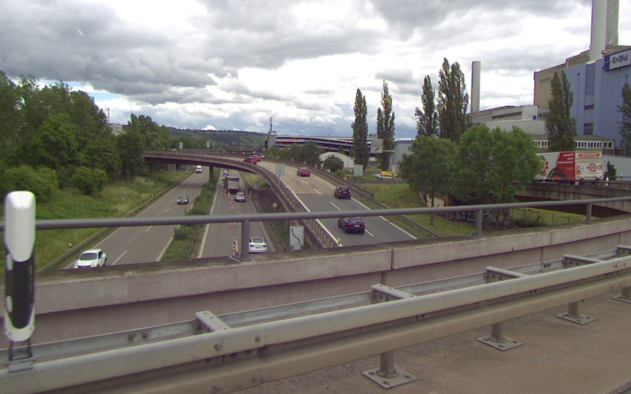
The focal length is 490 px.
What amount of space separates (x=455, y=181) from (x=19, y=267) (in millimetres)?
36320

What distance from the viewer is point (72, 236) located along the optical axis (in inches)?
2003

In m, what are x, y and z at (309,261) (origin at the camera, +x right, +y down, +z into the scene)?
(-0.47, 4.90, 39.46)

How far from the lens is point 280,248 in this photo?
4868 centimetres

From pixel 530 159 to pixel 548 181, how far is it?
330cm

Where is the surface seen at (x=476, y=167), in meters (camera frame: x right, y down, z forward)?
(13.80, -2.53, 42.71)

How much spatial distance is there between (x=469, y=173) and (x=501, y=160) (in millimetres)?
2630

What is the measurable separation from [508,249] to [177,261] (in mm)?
33817

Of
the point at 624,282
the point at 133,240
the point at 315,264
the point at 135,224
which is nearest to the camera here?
the point at 624,282

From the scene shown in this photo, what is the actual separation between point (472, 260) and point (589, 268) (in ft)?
4.43

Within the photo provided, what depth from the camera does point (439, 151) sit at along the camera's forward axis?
1871 inches

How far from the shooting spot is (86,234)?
177 feet

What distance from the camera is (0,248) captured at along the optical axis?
133 ft

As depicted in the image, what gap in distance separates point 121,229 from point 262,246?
2087 cm

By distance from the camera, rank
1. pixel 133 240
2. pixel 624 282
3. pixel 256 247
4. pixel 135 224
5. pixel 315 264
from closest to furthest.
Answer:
1. pixel 624 282
2. pixel 315 264
3. pixel 256 247
4. pixel 133 240
5. pixel 135 224

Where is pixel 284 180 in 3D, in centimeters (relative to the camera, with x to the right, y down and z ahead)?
(-489, -258, 7756)

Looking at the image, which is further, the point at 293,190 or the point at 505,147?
the point at 293,190

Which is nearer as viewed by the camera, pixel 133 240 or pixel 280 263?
pixel 280 263

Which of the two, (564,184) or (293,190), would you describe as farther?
(293,190)

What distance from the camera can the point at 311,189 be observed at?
226ft

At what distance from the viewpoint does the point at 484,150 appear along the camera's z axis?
4103 cm

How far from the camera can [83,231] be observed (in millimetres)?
54477

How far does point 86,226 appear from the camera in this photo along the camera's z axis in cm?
5613
